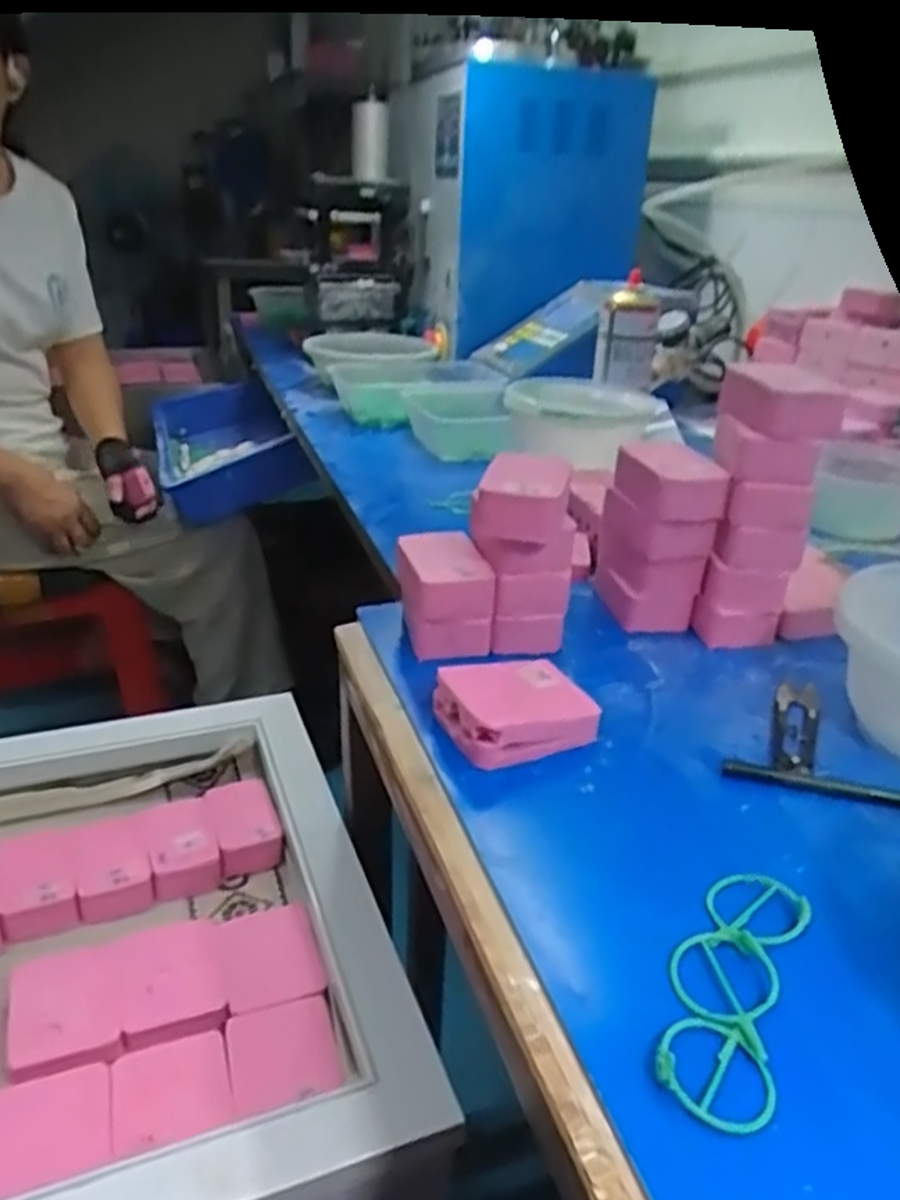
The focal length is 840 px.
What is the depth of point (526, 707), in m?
0.416
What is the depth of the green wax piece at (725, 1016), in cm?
29.7
